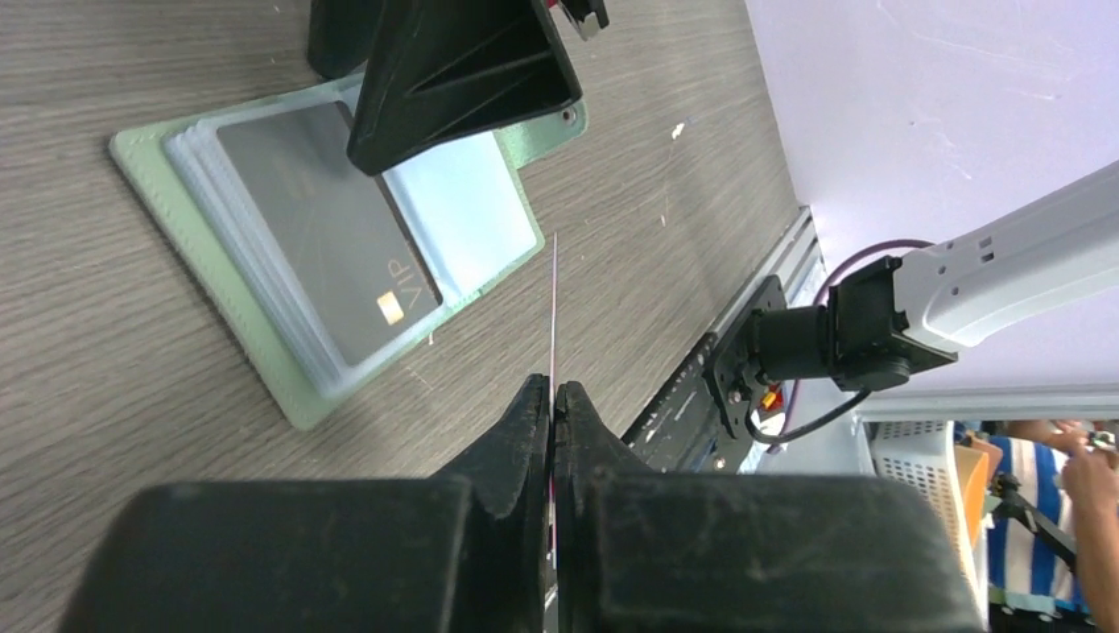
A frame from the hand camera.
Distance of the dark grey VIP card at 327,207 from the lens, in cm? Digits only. 19.8
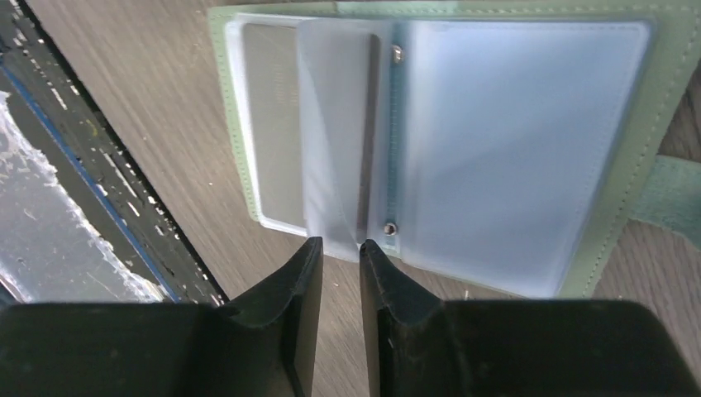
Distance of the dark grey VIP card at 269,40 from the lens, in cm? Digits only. 12.9
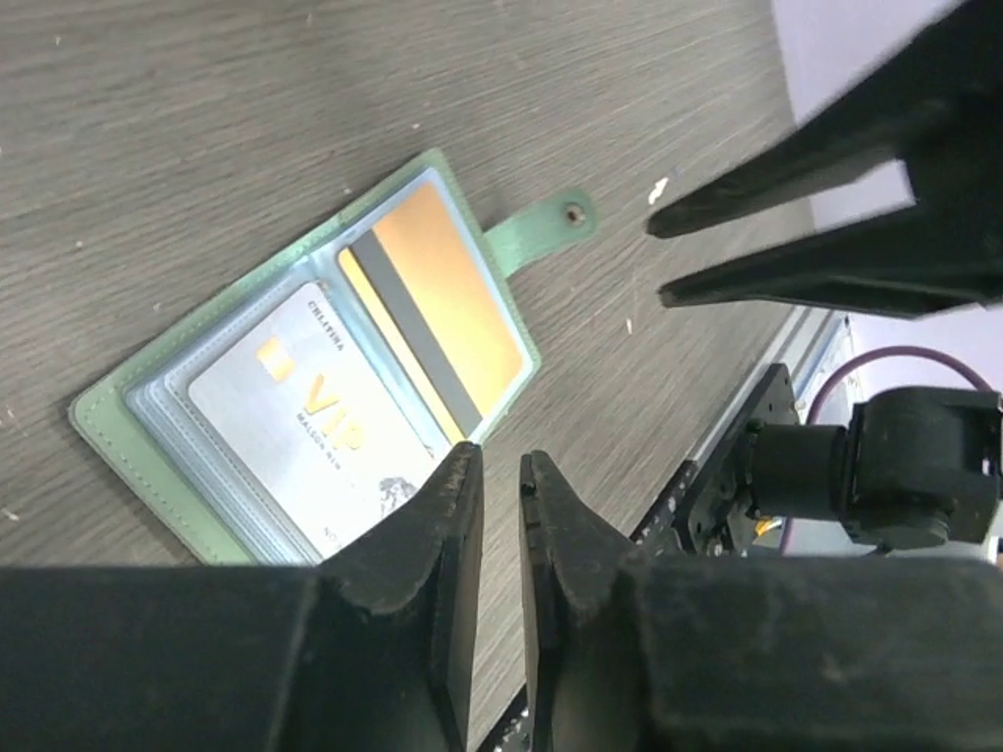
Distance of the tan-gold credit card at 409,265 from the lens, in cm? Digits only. 23.6
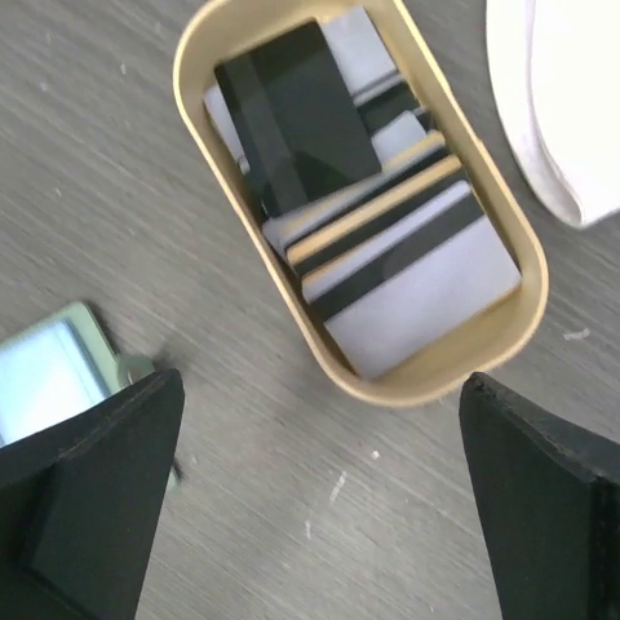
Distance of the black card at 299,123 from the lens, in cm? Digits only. 24.9
